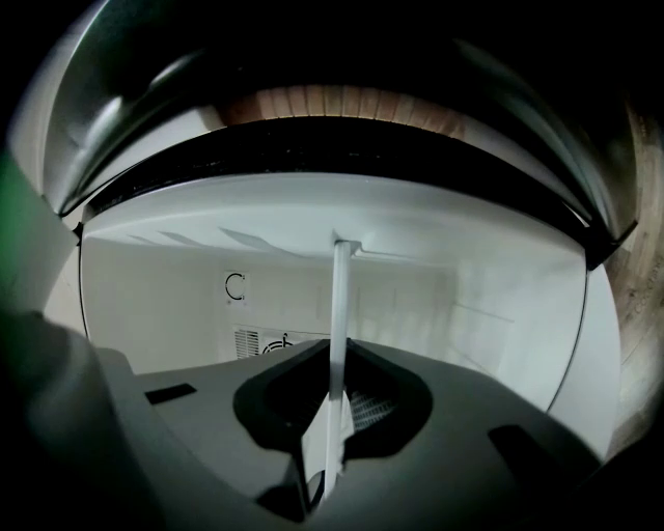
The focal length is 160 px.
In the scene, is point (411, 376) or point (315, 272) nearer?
point (411, 376)

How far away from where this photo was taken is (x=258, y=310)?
0.783 ft

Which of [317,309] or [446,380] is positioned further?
[317,309]

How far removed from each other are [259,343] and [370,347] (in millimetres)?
227

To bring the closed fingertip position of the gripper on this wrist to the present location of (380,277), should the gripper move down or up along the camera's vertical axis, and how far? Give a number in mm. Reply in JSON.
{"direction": "up", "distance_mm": 32}

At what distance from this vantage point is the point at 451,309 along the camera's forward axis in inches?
7.93

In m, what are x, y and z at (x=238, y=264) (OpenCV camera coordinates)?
(-0.162, 0.002, 0.239)

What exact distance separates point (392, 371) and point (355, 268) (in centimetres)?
17.6

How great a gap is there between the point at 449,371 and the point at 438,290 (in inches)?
7.95

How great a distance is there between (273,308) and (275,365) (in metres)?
0.185

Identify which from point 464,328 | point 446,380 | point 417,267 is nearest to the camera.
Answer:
point 446,380

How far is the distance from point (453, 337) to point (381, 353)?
0.188m

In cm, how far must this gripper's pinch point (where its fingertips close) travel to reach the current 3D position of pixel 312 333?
14.5

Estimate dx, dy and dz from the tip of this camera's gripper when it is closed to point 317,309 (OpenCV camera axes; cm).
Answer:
(-1.9, 1.8, 13.0)

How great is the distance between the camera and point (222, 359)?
23.6cm

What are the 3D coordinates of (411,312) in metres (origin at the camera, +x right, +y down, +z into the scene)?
(0.121, 0.078, 0.228)

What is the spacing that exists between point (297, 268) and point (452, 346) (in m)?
0.263

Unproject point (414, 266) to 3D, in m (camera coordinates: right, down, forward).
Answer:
(0.124, 0.004, 0.229)

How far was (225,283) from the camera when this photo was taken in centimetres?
24.0

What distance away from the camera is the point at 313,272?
0.237 meters

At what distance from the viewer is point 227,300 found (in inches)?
9.44

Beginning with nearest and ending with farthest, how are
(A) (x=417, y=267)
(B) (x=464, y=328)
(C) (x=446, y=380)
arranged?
(C) (x=446, y=380), (B) (x=464, y=328), (A) (x=417, y=267)

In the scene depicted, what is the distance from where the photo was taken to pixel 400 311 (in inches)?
9.01

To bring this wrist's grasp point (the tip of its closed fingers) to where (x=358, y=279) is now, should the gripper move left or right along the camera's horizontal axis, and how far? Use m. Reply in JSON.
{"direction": "right", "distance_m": 0.043}

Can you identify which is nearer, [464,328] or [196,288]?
[464,328]

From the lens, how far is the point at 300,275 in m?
0.237

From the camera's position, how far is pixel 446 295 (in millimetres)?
220
